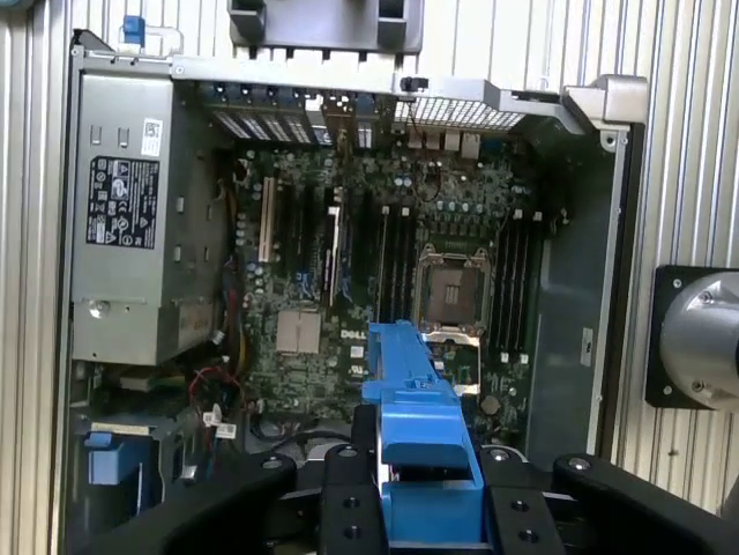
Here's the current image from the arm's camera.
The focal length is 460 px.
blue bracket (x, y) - <417, 428>
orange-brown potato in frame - No.
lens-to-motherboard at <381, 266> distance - 48.3 cm.
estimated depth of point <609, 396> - 34.7 cm.
